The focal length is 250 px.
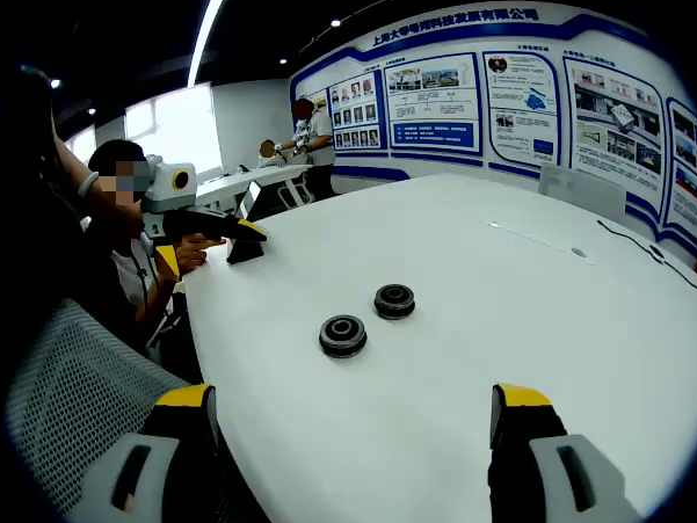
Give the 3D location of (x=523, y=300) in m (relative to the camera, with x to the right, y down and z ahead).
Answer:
(0.219, 0.047, 0.248)

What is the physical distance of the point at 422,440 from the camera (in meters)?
0.134

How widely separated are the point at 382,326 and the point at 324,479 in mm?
161

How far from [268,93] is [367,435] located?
15.786 ft

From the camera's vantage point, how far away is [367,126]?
2.805 m

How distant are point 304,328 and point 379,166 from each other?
3.013m

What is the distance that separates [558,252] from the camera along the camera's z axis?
13.72 inches

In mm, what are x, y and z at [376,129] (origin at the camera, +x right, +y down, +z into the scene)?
(333, -1638, 2715)

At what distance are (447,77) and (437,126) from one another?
56.2cm

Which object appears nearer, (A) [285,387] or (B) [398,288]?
(A) [285,387]

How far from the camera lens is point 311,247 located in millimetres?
439

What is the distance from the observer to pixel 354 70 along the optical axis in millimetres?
2501

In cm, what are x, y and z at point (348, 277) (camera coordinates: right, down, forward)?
(0.0, 2.2, 33.7)

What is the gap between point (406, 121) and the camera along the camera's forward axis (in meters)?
2.347

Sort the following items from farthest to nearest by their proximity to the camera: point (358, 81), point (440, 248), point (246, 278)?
point (358, 81)
point (440, 248)
point (246, 278)

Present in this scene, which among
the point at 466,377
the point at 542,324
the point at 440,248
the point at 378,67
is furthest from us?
the point at 378,67

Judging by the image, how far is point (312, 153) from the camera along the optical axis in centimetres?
223.9

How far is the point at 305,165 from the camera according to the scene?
7.316 feet

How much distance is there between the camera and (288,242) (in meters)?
0.471

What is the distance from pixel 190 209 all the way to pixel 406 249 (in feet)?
1.100

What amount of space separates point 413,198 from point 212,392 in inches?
27.38

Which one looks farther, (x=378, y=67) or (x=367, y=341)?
(x=378, y=67)

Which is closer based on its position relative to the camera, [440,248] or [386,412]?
[386,412]
